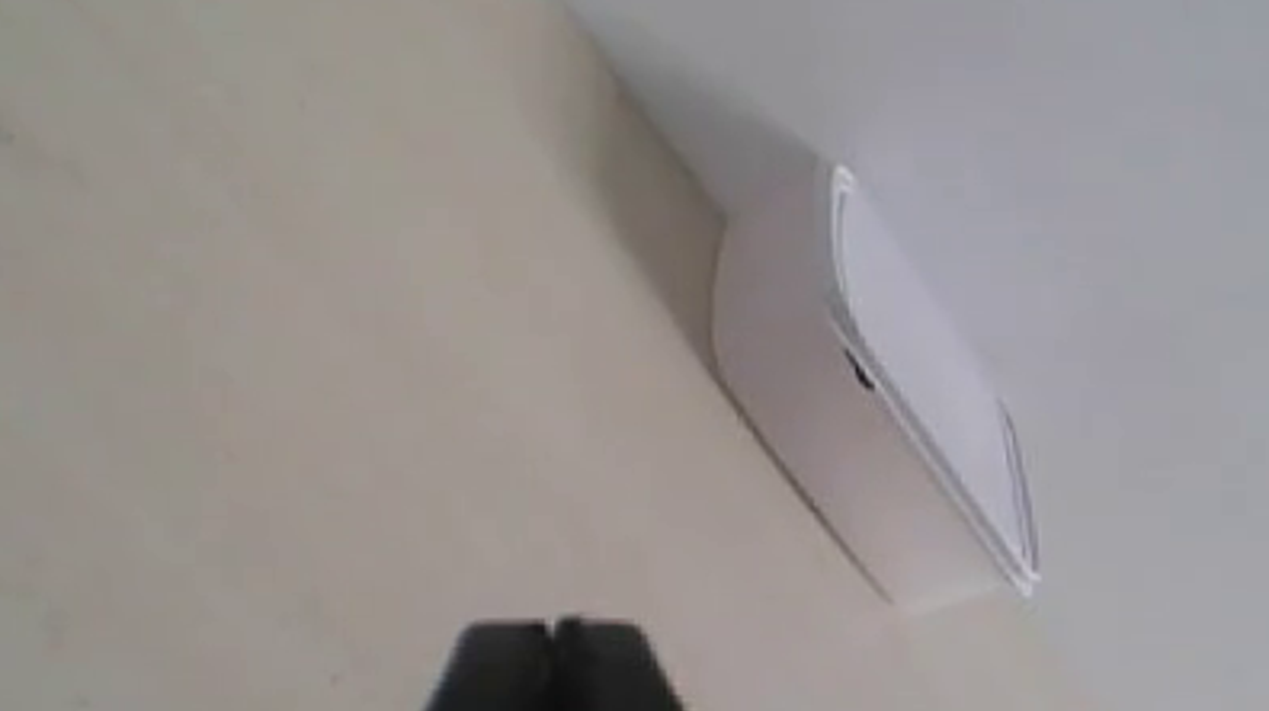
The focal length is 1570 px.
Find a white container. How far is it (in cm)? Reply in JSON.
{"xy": [857, 389], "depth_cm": 63.2}
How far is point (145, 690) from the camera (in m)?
0.317
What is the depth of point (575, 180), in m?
0.612
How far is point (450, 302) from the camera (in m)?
0.487
